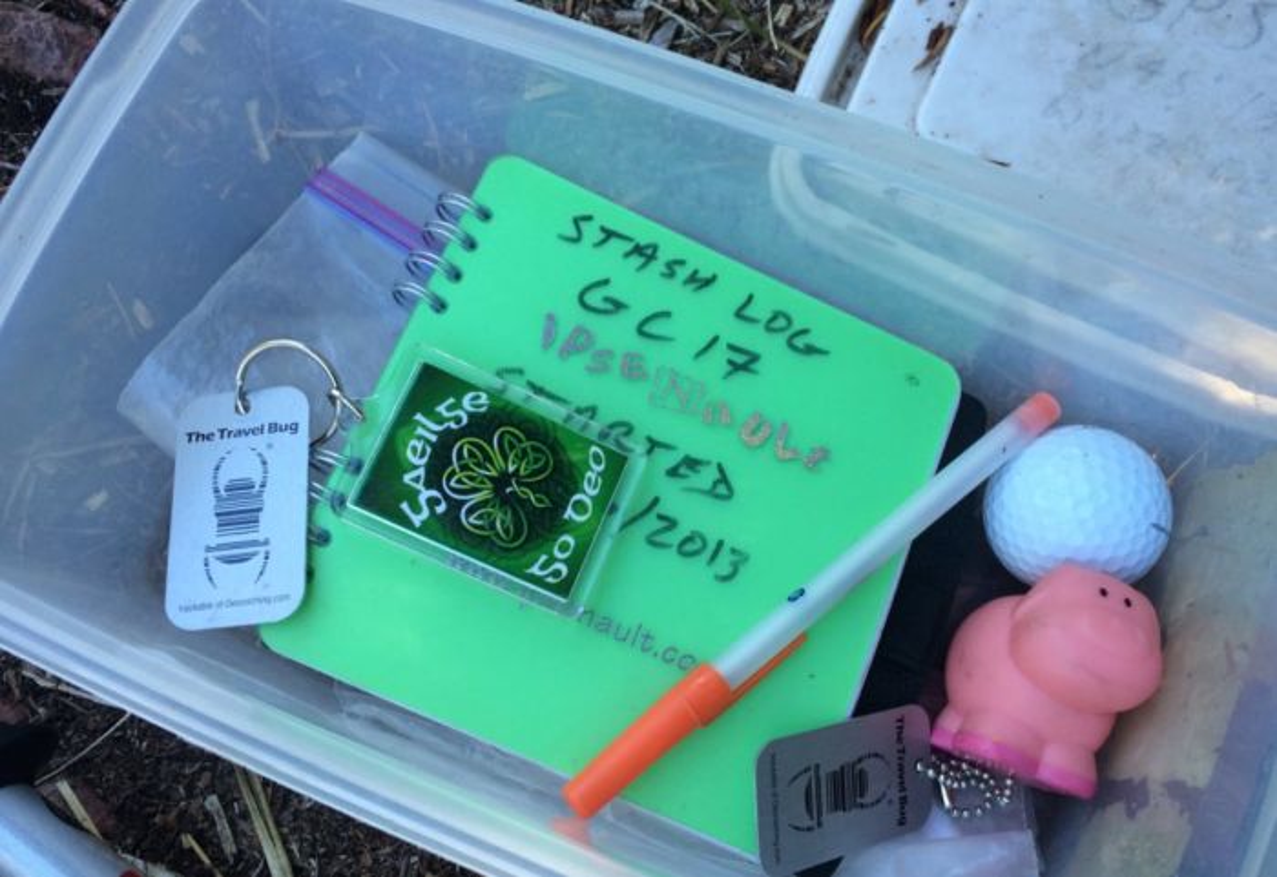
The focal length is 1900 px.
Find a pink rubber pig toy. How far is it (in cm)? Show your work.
Location: (1049, 677)
Edges: (962, 755), (1139, 593)
Apparent size = √((1139 - 962)² + (755 - 593)²) = 240 px
True size ≈ 5.4 cm
Distance from the camera = focal length × true size / apparent size = 1900 × 5.4 / 240 = 42.8 cm
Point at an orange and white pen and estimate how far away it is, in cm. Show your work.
Location: (798, 615)
Edges: (571, 804), (1053, 400)
Apparent size = √((1053 - 571)² + (804 - 400)²) = 629 px
True size ≈ 14.6 cm
Distance from the camera = focal length × true size / apparent size = 1900 × 14.6 / 629 = 44.1 cm
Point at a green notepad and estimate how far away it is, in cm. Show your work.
Location: (690, 524)
Edges: (504, 748), (756, 272)
Apparent size = √((756 - 504)² + (748 - 272)²) = 539 px
True size ≈ 13.0 cm
Distance from the camera = focal length × true size / apparent size = 1900 × 13.0 / 539 = 45.8 cm
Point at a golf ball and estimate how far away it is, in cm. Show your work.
Location: (1079, 505)
Edges: (986, 511), (1170, 502)
Apparent size = √((1170 - 986)² + (511 - 502)²) = 184 px
True size ≈ 4.2 cm
Distance from the camera = focal length × true size / apparent size = 1900 × 4.2 / 184 = 43.4 cm
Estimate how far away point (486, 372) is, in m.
0.46
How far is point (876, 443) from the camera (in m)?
0.46
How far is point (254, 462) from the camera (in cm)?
45.1
